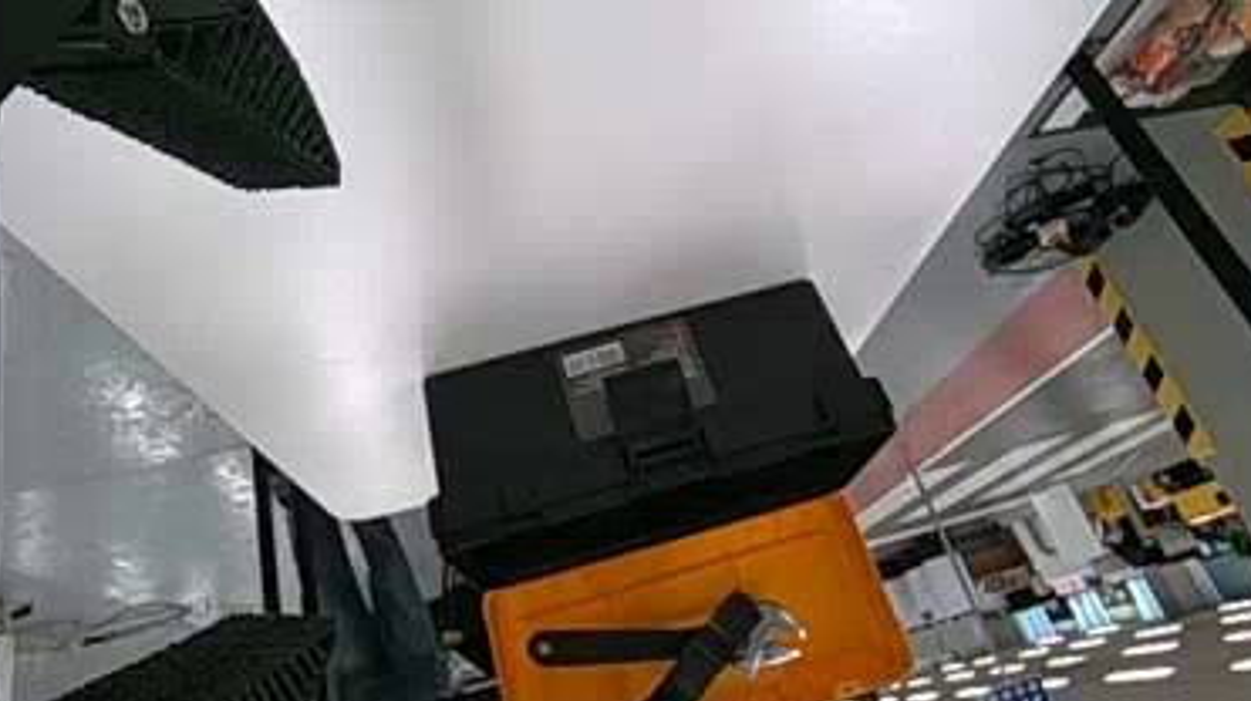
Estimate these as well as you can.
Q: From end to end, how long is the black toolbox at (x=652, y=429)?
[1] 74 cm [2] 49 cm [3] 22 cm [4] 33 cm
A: [4]
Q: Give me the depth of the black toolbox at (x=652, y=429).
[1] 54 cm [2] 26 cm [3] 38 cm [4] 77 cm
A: [1]
